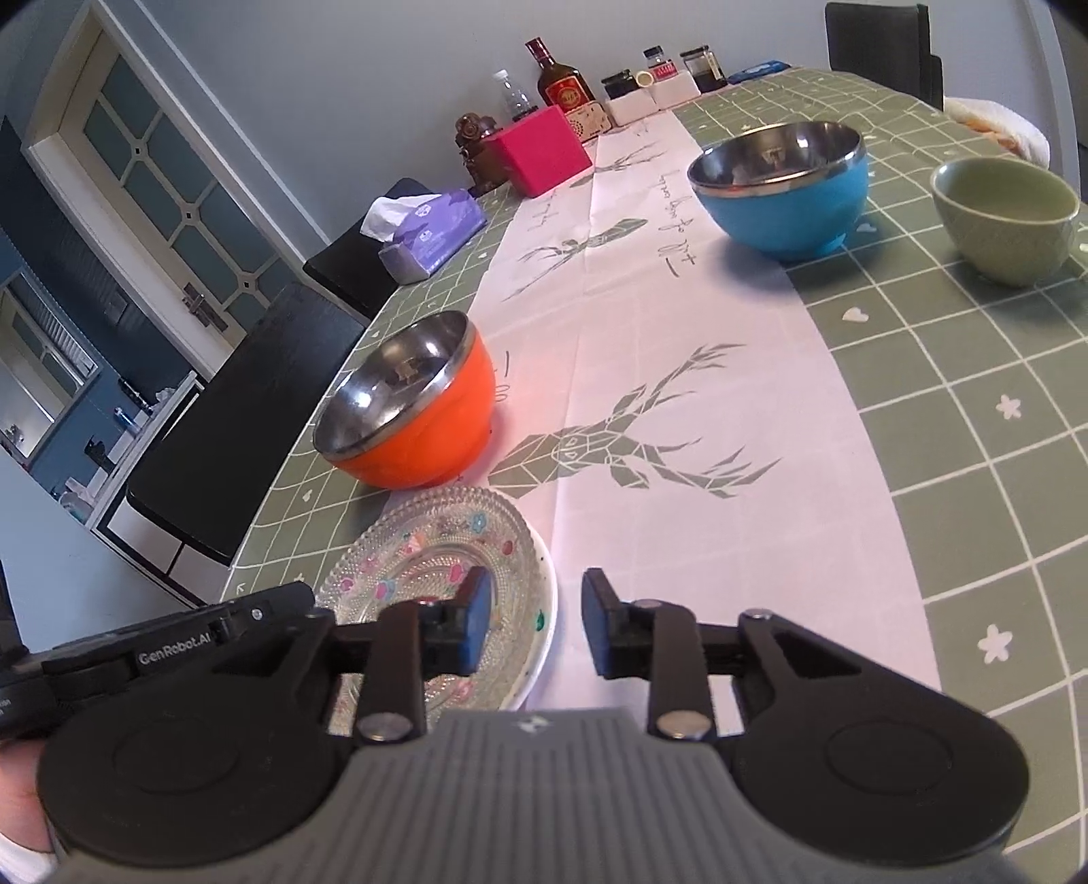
Could you tell me whether the orange steel-lined bowl at (409, 419) would fit into a gap 7 inches wide?
Yes

